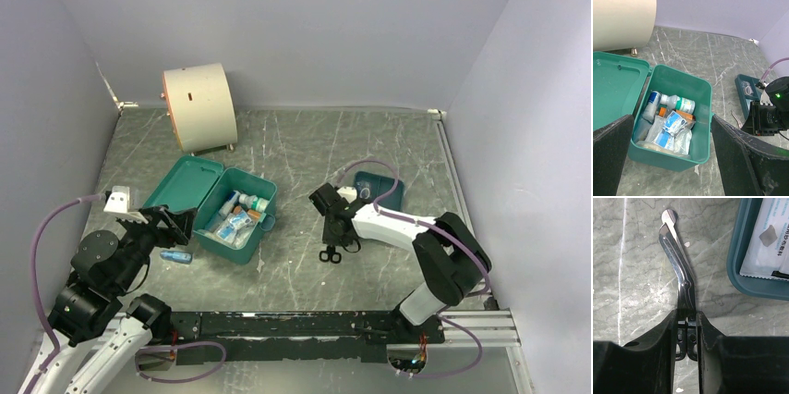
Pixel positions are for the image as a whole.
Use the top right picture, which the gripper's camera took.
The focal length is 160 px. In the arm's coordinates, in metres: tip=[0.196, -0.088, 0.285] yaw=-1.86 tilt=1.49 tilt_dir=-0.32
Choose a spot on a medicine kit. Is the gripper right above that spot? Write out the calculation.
Medicine kit: pixel (666, 157)
Going straight down, the gripper lands at: (636, 172)
Error right in the image ≈ 0.037 m
Error up in the image ≈ 0.011 m
Image right, in the arm's axes = (cos(yaw), sin(yaw)) = (cos(-1.86), sin(-1.86)) = (-0.285, -0.958)
Image up, in the arm's axes = (-sin(yaw), cos(yaw)) = (0.958, -0.285)
Move = error right · image right + error up · image up = 0.037 · (-0.285, -0.958) + 0.011 · (0.958, -0.285) = (0.000, -0.039) m
Target = tip + move = (0.196, -0.088) + (0.000, -0.039) = (0.196, -0.127) m
Length of the move = √(0.000² + (-0.039)²) = 0.039 m
Lined up (within 0.02 m)? 0.039 ≥ 0.02, so no
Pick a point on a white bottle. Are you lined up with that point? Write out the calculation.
White bottle: pixel (679, 103)
Going straight down, the gripper lands at: (636, 172)
Error right in the image ≈ 0.083 m
Error up in the image ≈ 0.180 m
Image right, in the arm's axes = (cos(yaw), sin(yaw)) = (cos(-1.86), sin(-1.86)) = (-0.285, -0.958)
Image up, in the arm's axes = (-sin(yaw), cos(yaw)) = (0.958, -0.285)
Move = error right · image right + error up · image up = 0.083 · (-0.285, -0.958) + 0.180 · (0.958, -0.285) = (0.149, -0.131) m
Target = tip + move = (0.196, -0.088) + (0.149, -0.131) = (0.345, -0.219) m
Length of the move = √(0.149² + (-0.131)²) = 0.198 m
Lined up (within 0.02 m)? 0.198 ≥ 0.02, so no
